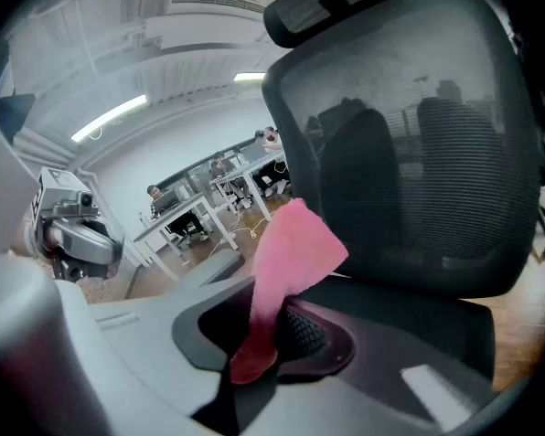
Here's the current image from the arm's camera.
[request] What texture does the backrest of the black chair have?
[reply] It has a see-through mesh texture.
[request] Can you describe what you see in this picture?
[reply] I see a pink cloth hanging in front of my gripper, with a black mesh-backed office chair beside it, a robotic device on the left, and people sitting at desks in the background.
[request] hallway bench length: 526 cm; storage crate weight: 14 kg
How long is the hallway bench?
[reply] The hallway bench is 526 cm long.
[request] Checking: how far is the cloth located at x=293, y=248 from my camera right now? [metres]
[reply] 0.104 m
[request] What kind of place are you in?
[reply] I'm in an indoor office or lab space with white desks and ceiling lights.
